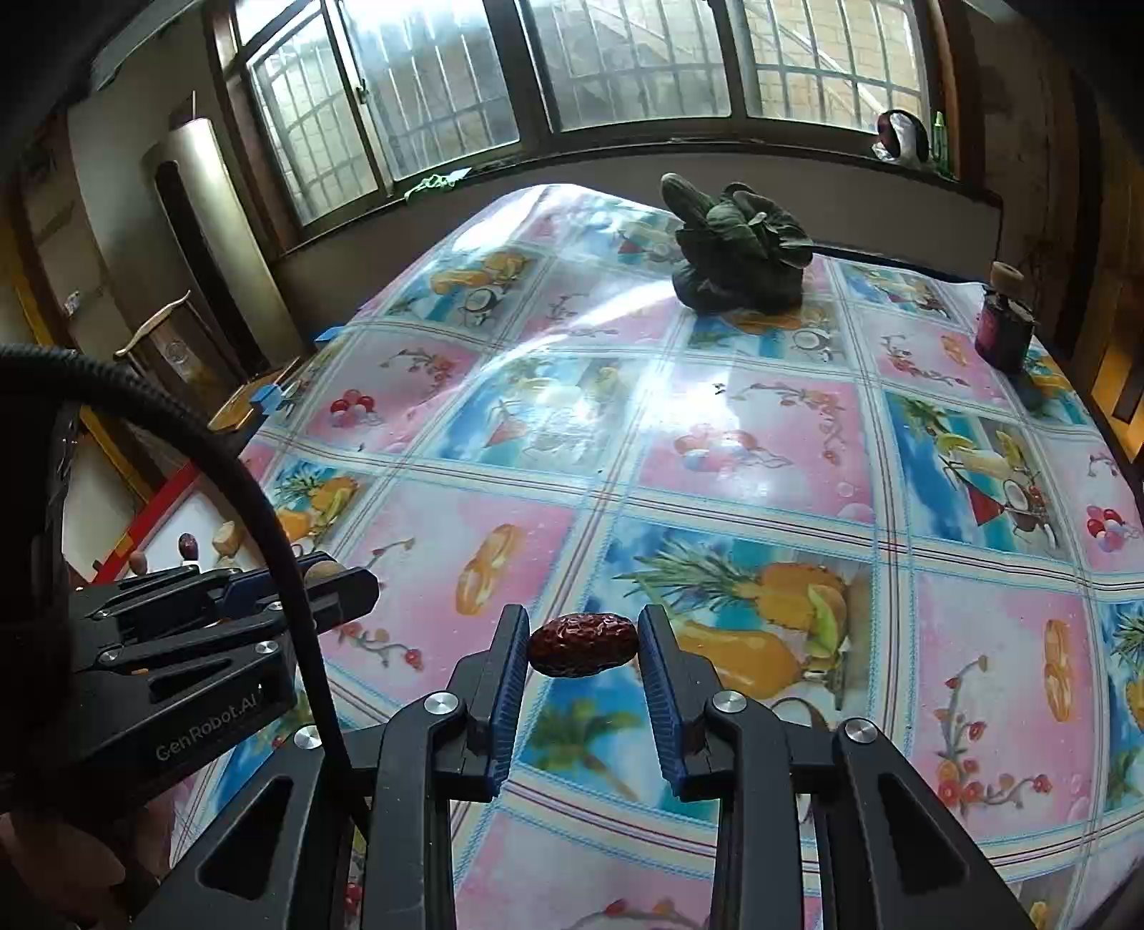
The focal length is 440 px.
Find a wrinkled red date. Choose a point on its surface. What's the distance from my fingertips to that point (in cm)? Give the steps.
Where the fingertips would meet: pixel (579, 630), depth ~ 12.9 cm
Wrinkled red date: pixel (583, 644), depth ~ 11.3 cm
Ahead = object depth - fingertip depth = 11.3 - 12.9 = -1.6 cm
Right of the fingertips ~ 0.1 cm
Down from the fingertips ~ -0.1 cm
Straight-line distance = sqrt(ahead**2 + right**2 + down**2) = sqrt((-1.6)**2 + 0.1**2 + (-0.1)**2) = 1.6 cm
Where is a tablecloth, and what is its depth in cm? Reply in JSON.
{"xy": [751, 443], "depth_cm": 23.3}
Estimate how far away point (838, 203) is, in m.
0.793
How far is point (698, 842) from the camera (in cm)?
11.7
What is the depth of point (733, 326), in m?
0.327
